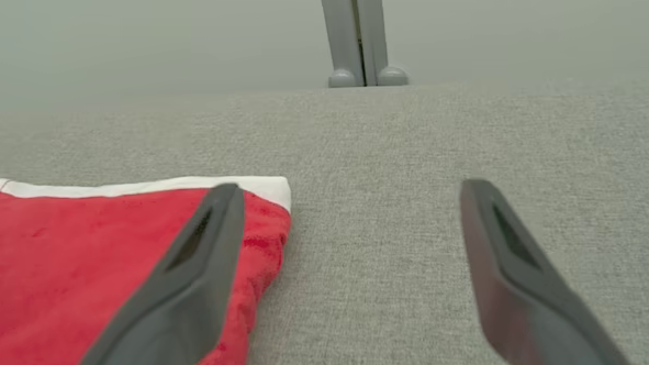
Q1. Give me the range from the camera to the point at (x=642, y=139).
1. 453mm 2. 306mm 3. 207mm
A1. 2

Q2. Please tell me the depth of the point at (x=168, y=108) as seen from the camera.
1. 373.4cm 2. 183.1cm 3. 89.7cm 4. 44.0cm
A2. 4

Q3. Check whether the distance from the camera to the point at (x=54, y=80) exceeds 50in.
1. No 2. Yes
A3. 1

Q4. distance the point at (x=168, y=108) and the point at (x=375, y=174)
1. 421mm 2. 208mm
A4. 2

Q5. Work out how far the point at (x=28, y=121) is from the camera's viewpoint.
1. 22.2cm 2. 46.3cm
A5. 2

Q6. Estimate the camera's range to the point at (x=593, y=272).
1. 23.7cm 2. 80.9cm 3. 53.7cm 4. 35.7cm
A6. 1

